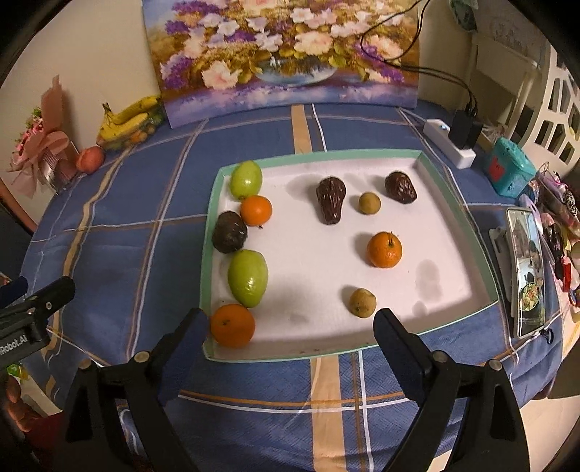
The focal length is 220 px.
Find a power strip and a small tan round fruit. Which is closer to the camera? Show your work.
Power strip: at (435, 130), depth ≈ 29.9 cm
Small tan round fruit: at (363, 302), depth ≈ 18.0 cm
Comparison: 18.0 < 29.9
Closer: small tan round fruit
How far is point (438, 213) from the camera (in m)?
0.236
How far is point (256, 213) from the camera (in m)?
0.228
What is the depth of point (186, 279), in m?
0.226
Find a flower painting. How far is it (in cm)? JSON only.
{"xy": [311, 62], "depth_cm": 33.0}
